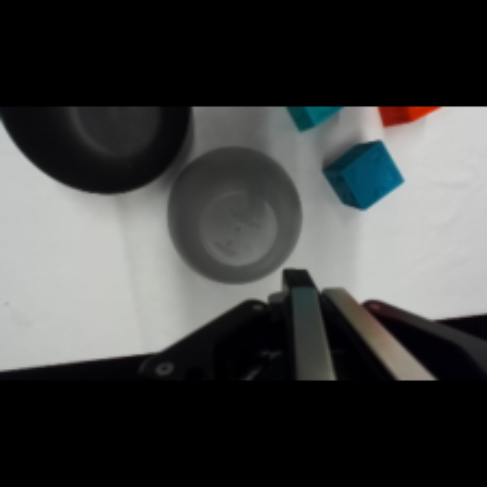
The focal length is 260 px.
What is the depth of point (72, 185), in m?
0.263
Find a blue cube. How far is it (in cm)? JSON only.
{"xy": [368, 172], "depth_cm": 29.8}
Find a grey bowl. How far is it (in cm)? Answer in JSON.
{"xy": [235, 216], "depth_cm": 28.6}
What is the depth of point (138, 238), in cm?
34.1
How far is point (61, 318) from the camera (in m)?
0.360
